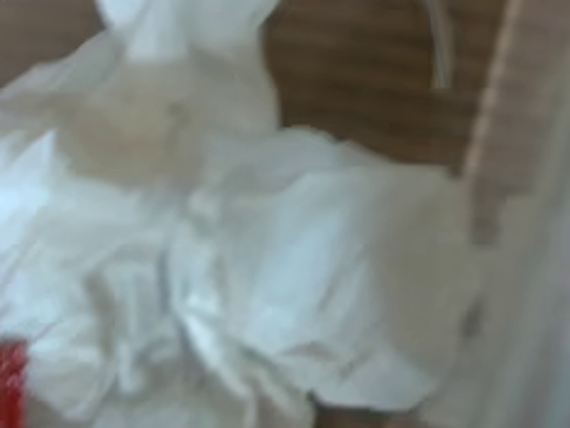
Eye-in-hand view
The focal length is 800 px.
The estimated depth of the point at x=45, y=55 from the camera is 7.7 inches.
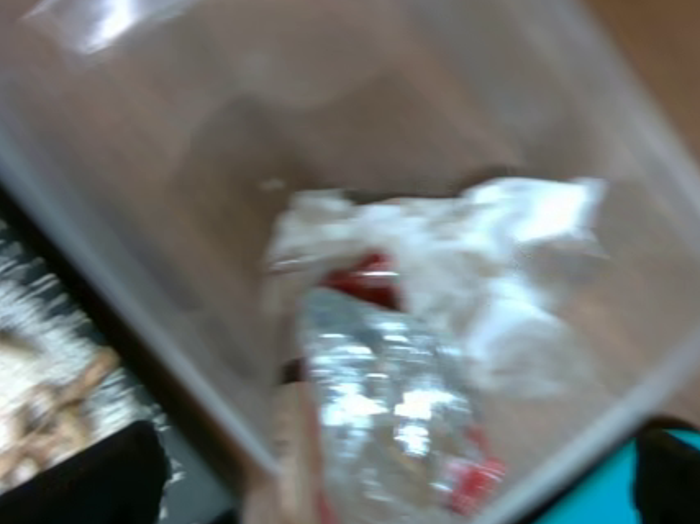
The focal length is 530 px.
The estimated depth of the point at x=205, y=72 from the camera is 11.2 inches.
